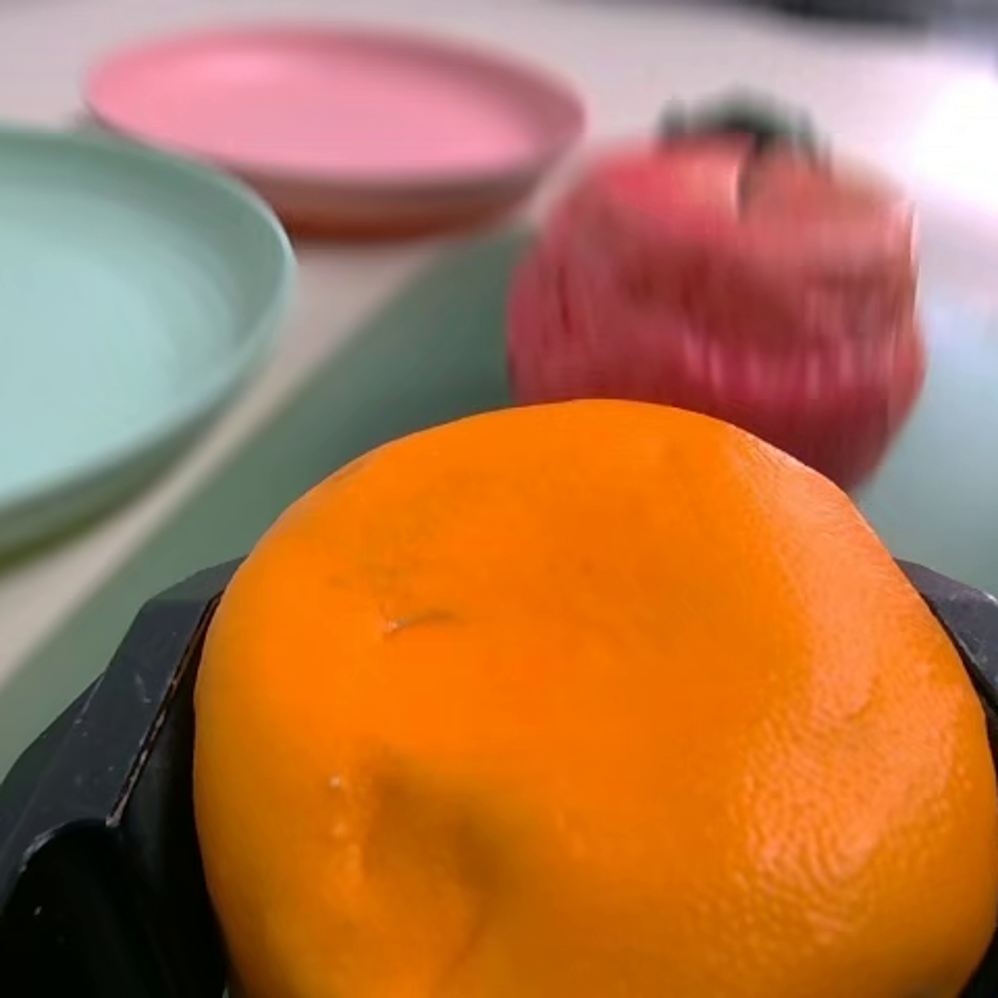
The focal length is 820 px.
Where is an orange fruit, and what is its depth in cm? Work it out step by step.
Pixel: (581, 705)
Endpoints: (196, 699), (976, 699)
Apparent size = 976 − 196 = 780 px
True size ≈ 6.0 cm
Depth = focal length × true size ÷ apparent size = 820 × 6.0 ÷ 780 = 6.3 cm
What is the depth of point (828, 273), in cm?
13.1
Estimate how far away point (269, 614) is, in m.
0.064
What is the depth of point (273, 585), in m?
0.066
